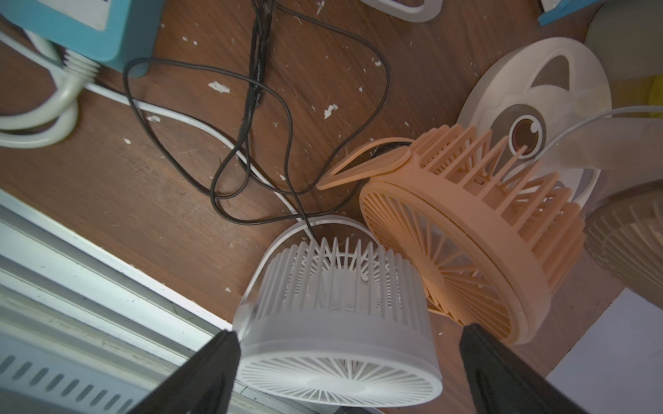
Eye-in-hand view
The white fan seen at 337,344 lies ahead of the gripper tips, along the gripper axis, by 0.4 inches.
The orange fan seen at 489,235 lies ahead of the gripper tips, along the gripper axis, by 1.2 inches.
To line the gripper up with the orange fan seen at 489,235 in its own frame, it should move 2.6 inches to the right and 1.2 inches up.
